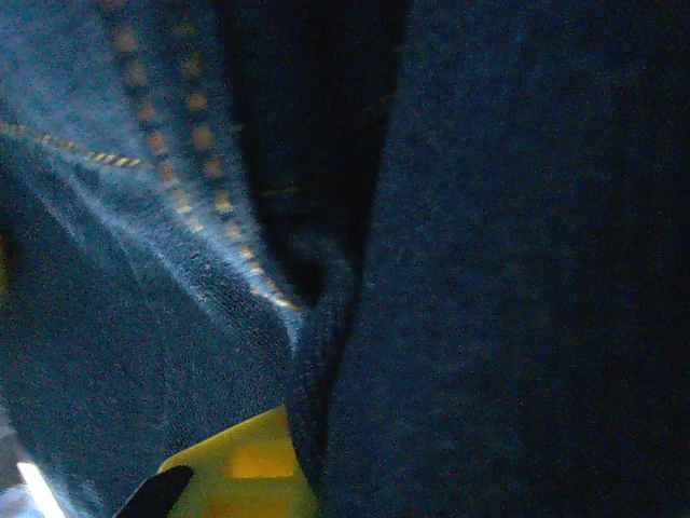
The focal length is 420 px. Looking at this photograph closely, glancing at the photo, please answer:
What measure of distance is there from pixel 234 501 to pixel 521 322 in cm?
4.6

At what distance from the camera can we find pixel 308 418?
6.8cm

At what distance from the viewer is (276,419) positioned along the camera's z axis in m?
0.079

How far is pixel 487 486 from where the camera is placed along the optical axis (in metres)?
0.048

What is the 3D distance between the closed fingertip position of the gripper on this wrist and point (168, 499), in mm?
45

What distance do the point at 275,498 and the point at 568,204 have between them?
0.175 feet

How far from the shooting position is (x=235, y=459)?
7.0 centimetres

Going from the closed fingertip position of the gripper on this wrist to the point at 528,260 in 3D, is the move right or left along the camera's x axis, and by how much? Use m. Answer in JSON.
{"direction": "right", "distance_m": 0.020}

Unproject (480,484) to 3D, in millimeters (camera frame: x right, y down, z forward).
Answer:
(16, 26, 49)

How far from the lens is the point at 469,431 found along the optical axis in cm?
5.0

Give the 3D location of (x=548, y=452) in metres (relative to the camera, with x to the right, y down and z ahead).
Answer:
(0.023, 0.021, 0.047)

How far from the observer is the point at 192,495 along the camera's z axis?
5.8 centimetres

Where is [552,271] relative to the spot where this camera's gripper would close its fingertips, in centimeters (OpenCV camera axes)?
(2.3, -3.4, -4.4)

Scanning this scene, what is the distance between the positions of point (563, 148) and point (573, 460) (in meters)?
0.036

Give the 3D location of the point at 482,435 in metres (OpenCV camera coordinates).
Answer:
(0.016, 0.020, 0.049)

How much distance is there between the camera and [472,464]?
4.9 centimetres

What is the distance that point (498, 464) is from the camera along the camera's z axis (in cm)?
4.8

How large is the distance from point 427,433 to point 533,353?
0.016 m

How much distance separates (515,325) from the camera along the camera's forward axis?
1.94 inches
